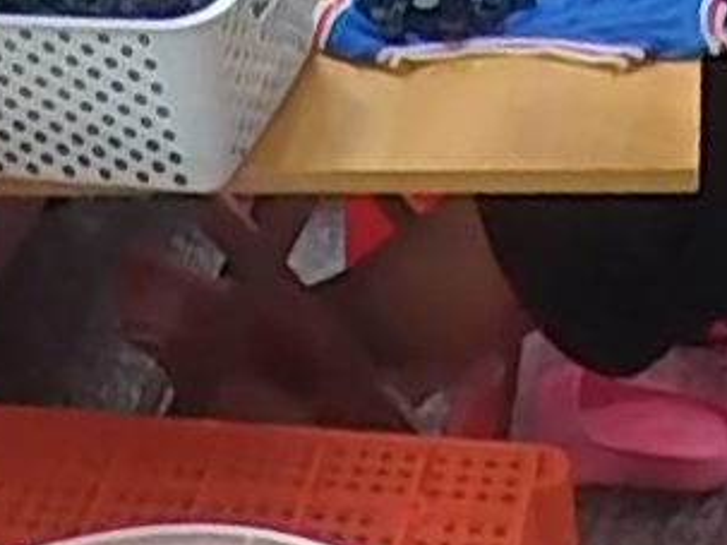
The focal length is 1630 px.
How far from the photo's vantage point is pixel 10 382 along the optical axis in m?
1.54

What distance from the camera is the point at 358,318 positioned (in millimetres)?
1260

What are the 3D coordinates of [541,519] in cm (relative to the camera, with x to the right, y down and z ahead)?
(9.9, 13.9, 92.9)

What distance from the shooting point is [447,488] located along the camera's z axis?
3.143 feet

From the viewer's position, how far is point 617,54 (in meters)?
0.94

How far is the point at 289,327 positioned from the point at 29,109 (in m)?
0.45

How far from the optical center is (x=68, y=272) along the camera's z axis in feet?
4.80

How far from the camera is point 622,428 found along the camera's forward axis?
1352 millimetres

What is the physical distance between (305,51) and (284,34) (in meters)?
0.04

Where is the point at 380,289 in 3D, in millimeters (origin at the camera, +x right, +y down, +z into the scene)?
(12, 13, 1229)

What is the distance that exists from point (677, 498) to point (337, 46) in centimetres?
57.6

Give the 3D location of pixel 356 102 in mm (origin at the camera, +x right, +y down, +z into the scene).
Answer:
(-5, -98, 948)

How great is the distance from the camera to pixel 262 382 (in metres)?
1.32

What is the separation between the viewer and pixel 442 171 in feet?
2.89

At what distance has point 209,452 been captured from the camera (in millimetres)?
998
